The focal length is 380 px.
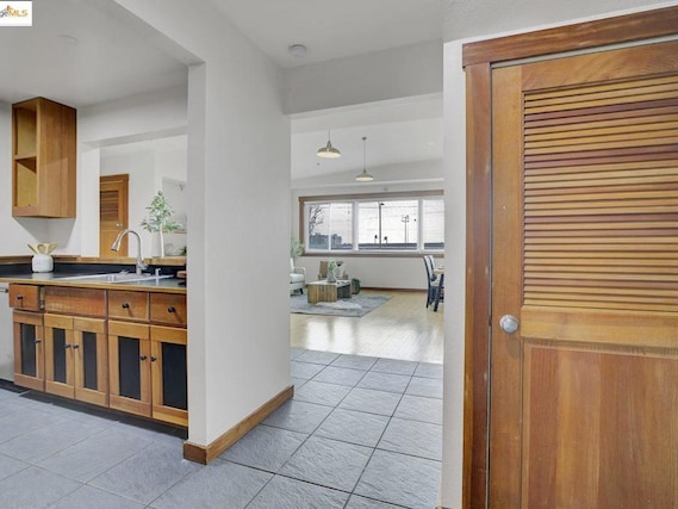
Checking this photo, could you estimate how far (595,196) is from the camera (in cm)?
123

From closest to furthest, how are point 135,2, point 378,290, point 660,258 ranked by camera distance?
1. point 660,258
2. point 135,2
3. point 378,290

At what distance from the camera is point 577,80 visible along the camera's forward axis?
123 centimetres

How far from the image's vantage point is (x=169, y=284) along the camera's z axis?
239 cm

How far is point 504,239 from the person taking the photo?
1.32 meters

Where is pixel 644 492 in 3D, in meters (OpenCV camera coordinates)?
(0.97, 0.76, 1.20)

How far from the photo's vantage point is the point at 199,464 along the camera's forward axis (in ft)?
6.41

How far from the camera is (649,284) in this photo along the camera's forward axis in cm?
120

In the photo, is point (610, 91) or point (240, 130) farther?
point (240, 130)

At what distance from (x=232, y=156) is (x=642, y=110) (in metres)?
1.85

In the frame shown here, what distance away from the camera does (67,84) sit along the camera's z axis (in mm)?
2764

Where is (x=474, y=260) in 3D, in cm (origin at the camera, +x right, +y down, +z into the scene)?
(49, 2, 136)

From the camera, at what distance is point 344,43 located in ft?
7.56

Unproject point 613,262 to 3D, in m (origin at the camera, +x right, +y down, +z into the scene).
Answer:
(0.89, 0.03, 1.23)

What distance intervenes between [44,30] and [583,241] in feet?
9.34

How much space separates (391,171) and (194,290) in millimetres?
7150

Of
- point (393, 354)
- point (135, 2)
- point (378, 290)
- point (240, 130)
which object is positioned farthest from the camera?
point (378, 290)

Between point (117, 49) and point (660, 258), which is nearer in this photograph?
point (660, 258)

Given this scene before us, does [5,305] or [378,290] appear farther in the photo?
[378,290]

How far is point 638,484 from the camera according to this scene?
1210 millimetres

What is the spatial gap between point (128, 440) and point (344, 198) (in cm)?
768

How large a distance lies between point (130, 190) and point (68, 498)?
16.7ft

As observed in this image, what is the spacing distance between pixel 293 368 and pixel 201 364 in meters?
1.61
